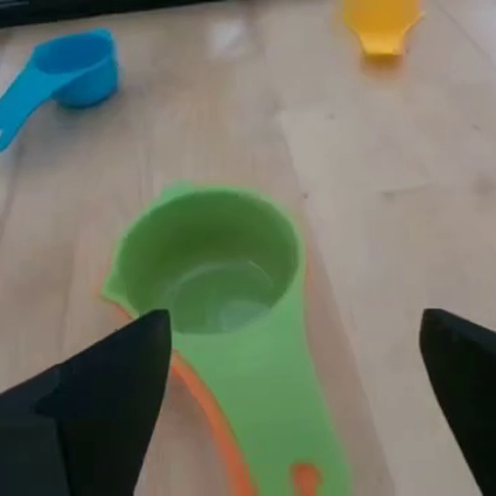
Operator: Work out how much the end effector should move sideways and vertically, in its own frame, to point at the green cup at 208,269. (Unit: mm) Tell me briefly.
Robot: The gripper should go 32 mm left and 33 mm down.
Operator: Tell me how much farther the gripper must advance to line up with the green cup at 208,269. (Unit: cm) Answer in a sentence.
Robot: In the gripper's forward direction, the gap from the tips to the green cup at 208,269 measures 11.3 cm.
